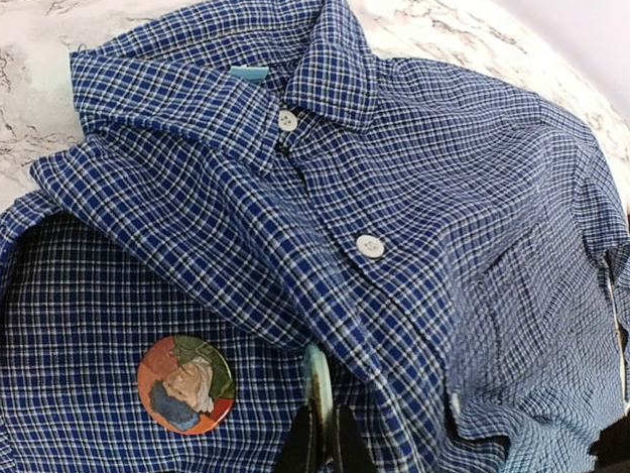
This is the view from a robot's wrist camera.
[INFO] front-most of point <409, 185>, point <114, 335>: Point <114, 335>.
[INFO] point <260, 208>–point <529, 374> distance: 9.0 inches.
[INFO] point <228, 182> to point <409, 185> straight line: 4.0 inches.
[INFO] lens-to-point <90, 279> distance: 4.9 inches.
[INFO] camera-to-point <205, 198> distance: 5.0 inches.
